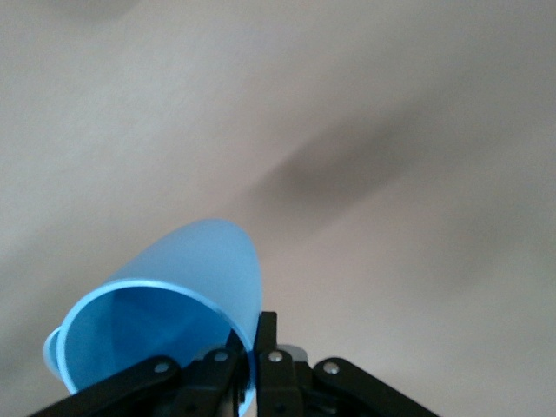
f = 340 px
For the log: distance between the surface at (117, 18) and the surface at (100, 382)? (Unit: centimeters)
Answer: Approx. 32.1 cm.
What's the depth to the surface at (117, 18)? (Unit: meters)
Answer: Approx. 0.306 m.
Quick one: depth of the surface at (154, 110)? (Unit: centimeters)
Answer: Approx. 33.5 cm.
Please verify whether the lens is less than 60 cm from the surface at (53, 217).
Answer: Yes.
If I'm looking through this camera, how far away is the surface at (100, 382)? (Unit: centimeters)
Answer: Approx. 10.0 cm.
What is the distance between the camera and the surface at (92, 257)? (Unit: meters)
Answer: Approx. 0.387 m.
